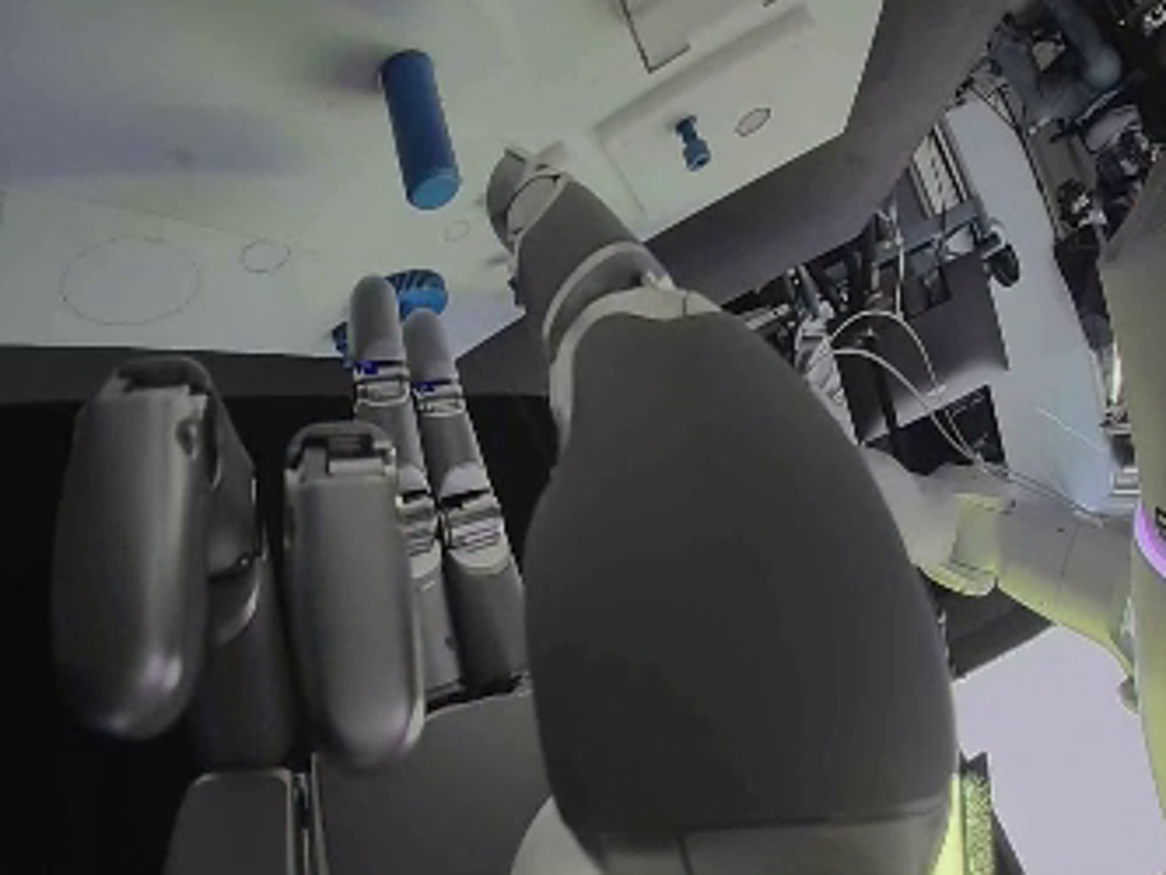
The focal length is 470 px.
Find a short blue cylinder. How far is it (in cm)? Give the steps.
Location: (407, 82)
Endpoints: (403, 55), (437, 205)
Size in the image = sqrt((437 - 403)^2 + (205 - 55)^2) = 154 px
Actual size: about 4.2 cm
Distance = focal length * actual size / size in the image = 470 * 4.2 / 154 = 12.8 cm
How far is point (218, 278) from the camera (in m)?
0.186
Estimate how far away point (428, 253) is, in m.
0.254
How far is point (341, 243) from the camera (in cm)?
20.8
